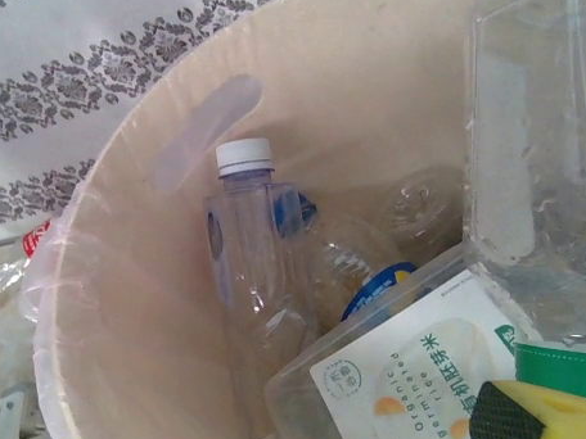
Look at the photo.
Going straight to the square white-labelled bottle at x=417, y=398 from the white-capped bottle at x=257, y=249, does the wrist move toward the image's left or right side? Right.
If arms enter from the left and right edges of the photo and the nearer arm always does the grasp, should the left arm take the bag-lined bin at x=108, y=326? Yes.
With one ping from a sonar on the camera, would it pick up the echo off the square white-labelled bottle at x=417, y=398 before the one off the white-capped bottle at x=257, y=249? Yes.
If a gripper meant to grasp the leftmost of the square white-labelled bottle at x=417, y=398 or the white-capped bottle at x=257, y=249 in the image slipped onto the other one, which did it end up grasping? The square white-labelled bottle.
